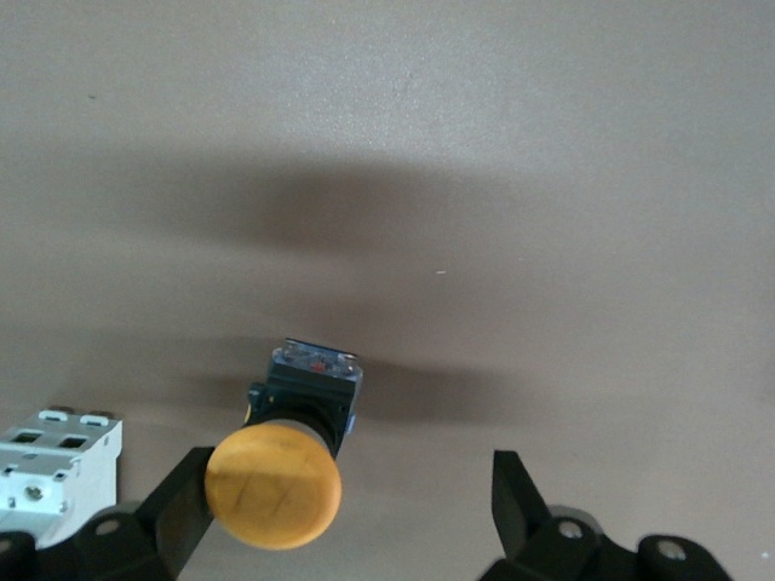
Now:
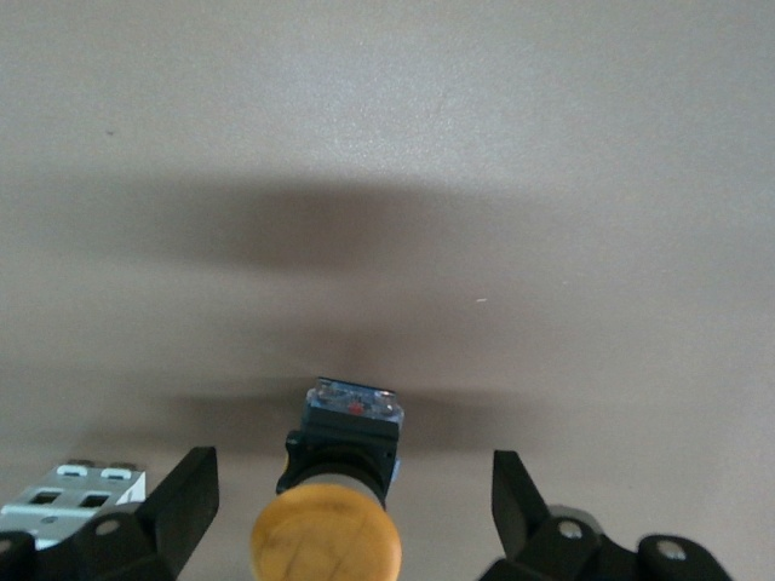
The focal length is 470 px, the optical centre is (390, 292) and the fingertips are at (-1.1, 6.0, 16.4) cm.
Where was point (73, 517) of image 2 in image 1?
[51, 455]
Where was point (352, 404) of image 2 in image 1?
[315, 363]
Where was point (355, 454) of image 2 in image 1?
[311, 406]
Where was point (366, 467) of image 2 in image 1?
[319, 417]
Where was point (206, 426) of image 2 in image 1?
[181, 380]
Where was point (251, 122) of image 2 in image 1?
[227, 93]
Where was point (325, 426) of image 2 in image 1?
[287, 381]
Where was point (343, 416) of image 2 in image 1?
[304, 373]
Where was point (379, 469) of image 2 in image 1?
[332, 420]
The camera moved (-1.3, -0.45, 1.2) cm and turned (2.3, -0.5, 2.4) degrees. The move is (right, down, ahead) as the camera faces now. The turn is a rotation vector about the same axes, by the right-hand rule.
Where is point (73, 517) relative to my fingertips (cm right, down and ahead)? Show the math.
In image 1: (51, 455)
Lens distortion: small
Without the rotation = (51, 455) rotated by (-2.3, 0.5, -2.4) degrees = (60, 490)
Shift in y = 490 - 517 = -27 px
Pixels from centre = 490 - 292 = 198 px
Depth = (focal length * move down - pixels from centre * move ahead) / shift = (470 * (-0.45) - 198 * 1.2) / (-27) = (-211.5 - 237.6) / (-27) = -449.1 / (-27) = 16.6 cm
Right of the camera ~ -11.3 cm
Down from the camera ~ 8.1 cm
Offset = (right, down, depth) - fingertips = (-11.3, 8.1, 16.6) - (-1.1, 6.0, 16.4) = (-10.2, 2.1, 0.2) cm
Is that point where the fingertips would close? no
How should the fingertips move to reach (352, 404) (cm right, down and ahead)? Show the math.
In image 1: (315, 363)
Lens distortion: small
Without the rotation = (315, 363) rotated by (-2.3, 0.5, -2.4) degrees = (322, 385)
Shift in x = 322 - 352 = -30 px
Pixels from centre = 322 - 390 = -68 px
Depth = (focal length * move right - pixels from centre * move ahead) / shift = (470 * (-1.3) - (-68) * 1.2) / (-30) = (-611 - (-81.6)) / (-30) = -529.4 / (-30) = 17.6 cm
Right of the camera = (x - centre x) * depth / focal length = (352 - 390) * 17.6 / 470 = -1.4 cm
Down from the camera = (y - centre y) * depth / focal length = (404 - 292) * 17.6 / 470 = 4.2 cm
Offset = (right, down, depth) - fingertips = (-1.4, 4.2, 17.6) - (-1.1, 6.0, 16.4) = (-0.3, -1.8, 1.2) cm
Is that point where the fingertips would close? maybe
